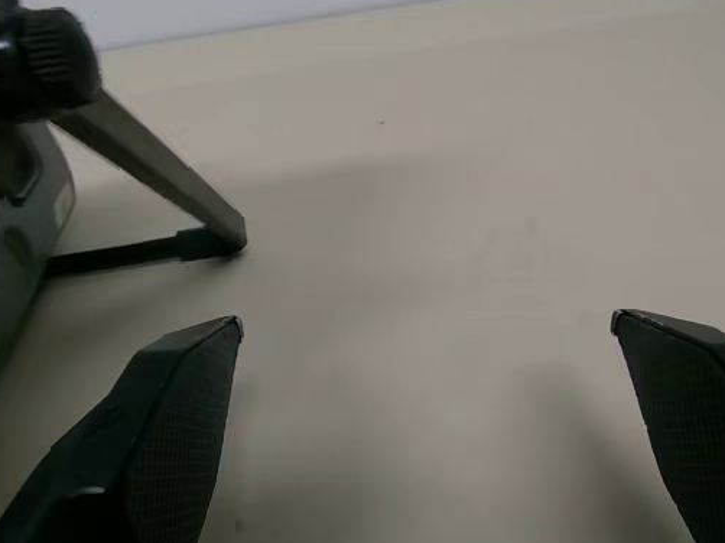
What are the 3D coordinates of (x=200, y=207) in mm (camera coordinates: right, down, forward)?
(-43, -17, 151)

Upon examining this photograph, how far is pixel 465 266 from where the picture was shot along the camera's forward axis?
169mm

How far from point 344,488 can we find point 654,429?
0.193ft

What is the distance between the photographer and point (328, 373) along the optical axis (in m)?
0.137

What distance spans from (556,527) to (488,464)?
0.018 meters

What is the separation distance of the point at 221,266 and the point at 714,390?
15.0 centimetres

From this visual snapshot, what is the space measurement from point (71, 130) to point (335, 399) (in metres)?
0.077

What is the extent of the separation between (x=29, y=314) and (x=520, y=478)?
0.520 ft

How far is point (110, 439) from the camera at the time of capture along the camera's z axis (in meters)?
0.063

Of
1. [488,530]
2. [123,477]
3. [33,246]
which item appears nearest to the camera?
[123,477]

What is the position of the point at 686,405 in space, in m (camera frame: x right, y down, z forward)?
(0.046, 0.019, 0.079)

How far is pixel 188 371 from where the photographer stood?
0.078 meters

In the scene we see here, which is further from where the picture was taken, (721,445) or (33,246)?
(33,246)

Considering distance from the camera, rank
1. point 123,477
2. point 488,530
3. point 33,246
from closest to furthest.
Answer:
point 123,477 < point 488,530 < point 33,246

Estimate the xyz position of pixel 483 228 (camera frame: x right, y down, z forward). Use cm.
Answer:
(3.9, -1.4, 18.4)

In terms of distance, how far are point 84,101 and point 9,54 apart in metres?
0.011

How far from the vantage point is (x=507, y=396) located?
12.6cm

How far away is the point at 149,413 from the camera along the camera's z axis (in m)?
0.066

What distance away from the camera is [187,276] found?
0.188 m

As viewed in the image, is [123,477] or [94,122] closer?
[123,477]

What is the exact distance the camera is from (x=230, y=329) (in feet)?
0.324

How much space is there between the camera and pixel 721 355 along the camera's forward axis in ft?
0.242

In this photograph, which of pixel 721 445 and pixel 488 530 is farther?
pixel 488 530
